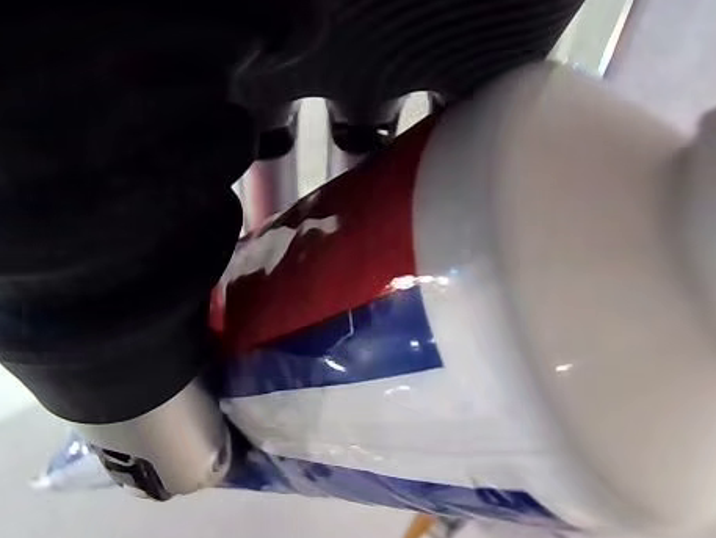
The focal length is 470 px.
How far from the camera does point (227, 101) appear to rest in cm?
6.1

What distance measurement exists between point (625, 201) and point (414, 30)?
0.03 m

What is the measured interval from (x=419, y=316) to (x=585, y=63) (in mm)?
481

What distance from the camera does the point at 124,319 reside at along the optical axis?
0.06 m

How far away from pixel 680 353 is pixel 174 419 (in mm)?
77

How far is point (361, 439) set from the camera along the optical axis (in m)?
0.07

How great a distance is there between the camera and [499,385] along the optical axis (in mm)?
56

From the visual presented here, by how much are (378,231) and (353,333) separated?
15mm

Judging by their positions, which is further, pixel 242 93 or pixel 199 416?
pixel 199 416

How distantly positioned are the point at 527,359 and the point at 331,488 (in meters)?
0.05

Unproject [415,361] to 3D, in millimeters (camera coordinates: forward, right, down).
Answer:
(62, 8, 12)

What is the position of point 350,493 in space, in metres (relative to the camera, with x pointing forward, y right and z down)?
(0.082, -0.001, 0.040)

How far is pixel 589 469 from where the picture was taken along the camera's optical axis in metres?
0.06

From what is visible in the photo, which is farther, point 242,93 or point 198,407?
point 198,407

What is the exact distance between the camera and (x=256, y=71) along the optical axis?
0.06 m

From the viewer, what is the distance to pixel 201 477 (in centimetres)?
9.6

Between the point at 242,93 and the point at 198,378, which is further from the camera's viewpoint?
the point at 198,378

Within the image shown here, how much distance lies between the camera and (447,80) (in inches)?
2.83

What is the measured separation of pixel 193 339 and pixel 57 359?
21 millimetres

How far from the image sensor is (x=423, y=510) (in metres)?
0.08

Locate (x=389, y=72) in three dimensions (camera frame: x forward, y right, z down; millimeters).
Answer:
(74, 5, -29)
